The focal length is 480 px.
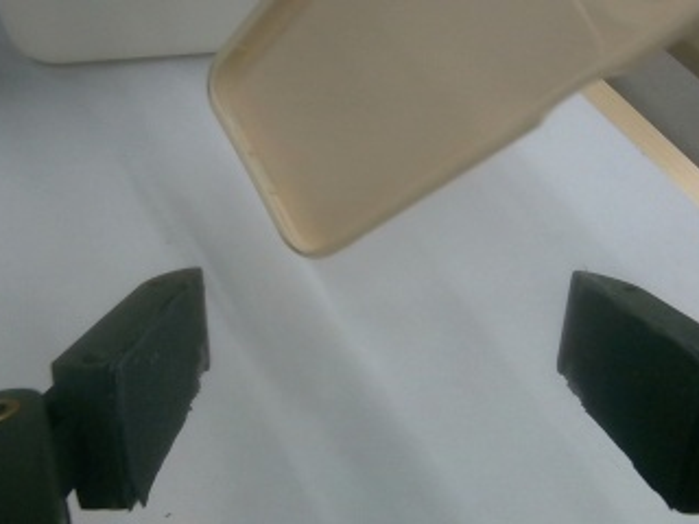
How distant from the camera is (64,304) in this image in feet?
0.60

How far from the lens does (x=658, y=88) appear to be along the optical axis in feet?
6.78

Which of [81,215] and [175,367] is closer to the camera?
[175,367]

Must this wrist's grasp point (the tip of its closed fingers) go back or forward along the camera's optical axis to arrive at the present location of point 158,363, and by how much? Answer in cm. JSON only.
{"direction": "back", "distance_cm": 3.7}

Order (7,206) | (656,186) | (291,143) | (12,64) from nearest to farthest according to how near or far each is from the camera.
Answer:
(291,143) → (7,206) → (12,64) → (656,186)

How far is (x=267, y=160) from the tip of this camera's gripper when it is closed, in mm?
82

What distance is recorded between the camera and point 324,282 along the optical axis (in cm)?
22.3

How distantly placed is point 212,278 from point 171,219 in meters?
0.04

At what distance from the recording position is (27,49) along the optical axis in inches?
9.19

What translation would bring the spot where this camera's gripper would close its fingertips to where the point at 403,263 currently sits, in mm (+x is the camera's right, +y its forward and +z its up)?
(20, 130, 6)

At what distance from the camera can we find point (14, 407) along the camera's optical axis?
2.40 inches

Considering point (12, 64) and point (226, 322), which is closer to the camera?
point (226, 322)

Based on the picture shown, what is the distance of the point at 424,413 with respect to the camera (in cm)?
20.1

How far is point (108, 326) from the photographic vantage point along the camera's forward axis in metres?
0.07

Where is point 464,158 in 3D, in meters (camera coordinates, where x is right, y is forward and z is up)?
(0.032, 0.134, 0.029)

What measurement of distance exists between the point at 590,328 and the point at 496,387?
138mm

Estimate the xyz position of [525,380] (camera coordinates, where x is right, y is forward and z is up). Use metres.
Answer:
(0.082, 0.223, -0.056)

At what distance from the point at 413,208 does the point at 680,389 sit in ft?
0.67

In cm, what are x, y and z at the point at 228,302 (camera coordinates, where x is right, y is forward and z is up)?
(-5.2, 20.4, -1.7)

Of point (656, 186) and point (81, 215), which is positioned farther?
point (656, 186)

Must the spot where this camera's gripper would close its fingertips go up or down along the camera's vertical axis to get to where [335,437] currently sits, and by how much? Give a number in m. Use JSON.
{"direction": "down", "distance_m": 0.062}

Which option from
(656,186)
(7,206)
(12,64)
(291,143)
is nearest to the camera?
(291,143)

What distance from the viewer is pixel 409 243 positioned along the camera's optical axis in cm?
25.0

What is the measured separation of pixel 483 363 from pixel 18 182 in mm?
225

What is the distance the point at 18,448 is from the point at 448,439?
173mm

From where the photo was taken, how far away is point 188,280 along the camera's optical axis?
3.55 inches

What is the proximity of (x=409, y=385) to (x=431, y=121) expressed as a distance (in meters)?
0.12
